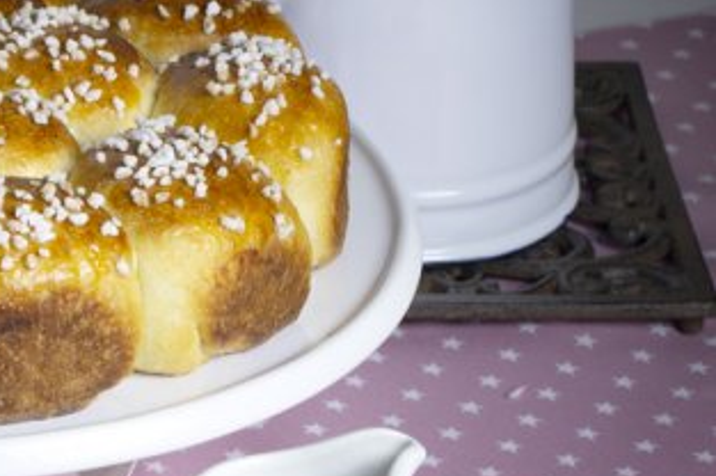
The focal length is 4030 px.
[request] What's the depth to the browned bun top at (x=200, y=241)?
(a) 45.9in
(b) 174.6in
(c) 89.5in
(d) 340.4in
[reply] a
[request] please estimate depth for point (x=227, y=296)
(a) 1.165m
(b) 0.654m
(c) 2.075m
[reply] a
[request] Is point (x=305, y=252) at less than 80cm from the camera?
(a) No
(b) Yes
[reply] a
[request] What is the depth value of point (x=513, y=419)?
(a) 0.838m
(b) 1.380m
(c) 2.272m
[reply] b
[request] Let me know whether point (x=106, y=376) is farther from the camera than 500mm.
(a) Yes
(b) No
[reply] a
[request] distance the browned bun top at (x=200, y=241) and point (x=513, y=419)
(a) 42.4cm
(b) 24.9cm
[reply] b
